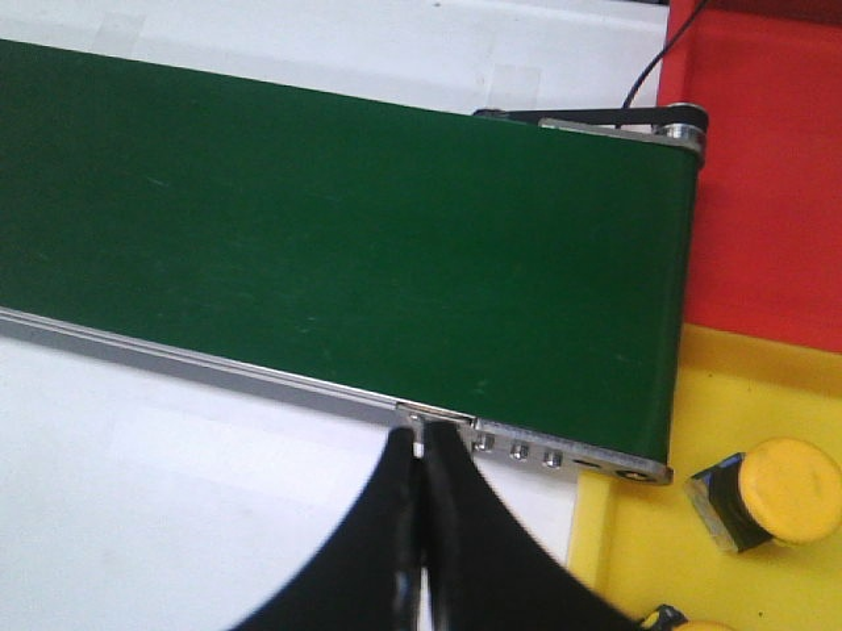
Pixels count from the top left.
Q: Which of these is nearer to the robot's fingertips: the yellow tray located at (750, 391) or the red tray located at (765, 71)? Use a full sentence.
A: Out of the yellow tray located at (750, 391) and the red tray located at (765, 71), the TCP is closer to the yellow tray.
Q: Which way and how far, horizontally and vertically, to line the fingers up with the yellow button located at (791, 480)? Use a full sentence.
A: Along its own axes, the gripper should go toward the yellow button located at (791, 480) by 13.6 cm to the right and 7.8 cm down.
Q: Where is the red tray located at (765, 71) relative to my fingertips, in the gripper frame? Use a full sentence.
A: It's 21.1 cm to the right, 6.2 cm up and 33.4 cm forward.
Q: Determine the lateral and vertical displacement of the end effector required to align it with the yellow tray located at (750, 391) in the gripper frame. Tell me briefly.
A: Move 16.5 cm to the right and 8.8 cm down.
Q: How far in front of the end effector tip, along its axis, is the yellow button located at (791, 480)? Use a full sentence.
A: Depth-wise, along the approach, the yellow button located at (791, 480) lies in front of the fingers by 10.8 cm.
